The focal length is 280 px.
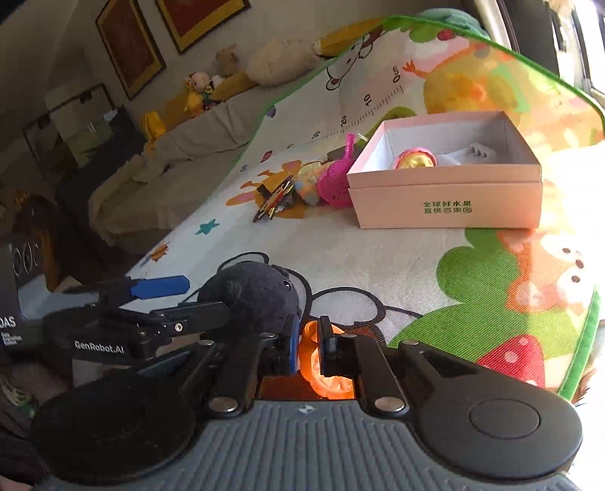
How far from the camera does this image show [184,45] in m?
1.432

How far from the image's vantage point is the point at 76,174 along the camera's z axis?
1.751 m

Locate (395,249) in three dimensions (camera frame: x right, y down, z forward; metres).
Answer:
(0.089, -0.005, 0.271)

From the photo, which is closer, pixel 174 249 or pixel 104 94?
pixel 174 249

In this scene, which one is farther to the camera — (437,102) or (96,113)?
(96,113)

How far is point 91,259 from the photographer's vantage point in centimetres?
209.6

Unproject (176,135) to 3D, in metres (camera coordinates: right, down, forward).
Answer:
(-0.945, -0.871, 1.768)

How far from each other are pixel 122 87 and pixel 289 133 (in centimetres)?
233.9

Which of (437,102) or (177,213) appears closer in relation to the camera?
(437,102)

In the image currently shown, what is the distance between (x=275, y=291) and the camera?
0.656ft

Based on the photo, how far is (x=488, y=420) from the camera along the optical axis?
44 mm

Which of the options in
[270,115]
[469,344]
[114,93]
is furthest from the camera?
[114,93]

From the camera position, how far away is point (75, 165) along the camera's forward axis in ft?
6.262

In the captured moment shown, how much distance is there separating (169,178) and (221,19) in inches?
42.22

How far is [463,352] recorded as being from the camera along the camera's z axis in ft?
0.540

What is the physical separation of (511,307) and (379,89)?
22.55 inches

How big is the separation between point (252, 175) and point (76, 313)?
0.505 metres

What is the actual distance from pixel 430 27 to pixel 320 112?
0.418m

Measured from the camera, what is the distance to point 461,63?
380 mm

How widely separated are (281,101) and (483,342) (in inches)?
38.81

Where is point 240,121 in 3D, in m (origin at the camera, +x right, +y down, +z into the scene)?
(-0.369, -0.760, 1.445)

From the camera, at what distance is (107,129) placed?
2083 mm

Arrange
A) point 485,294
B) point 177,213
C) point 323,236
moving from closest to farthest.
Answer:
point 485,294 → point 323,236 → point 177,213
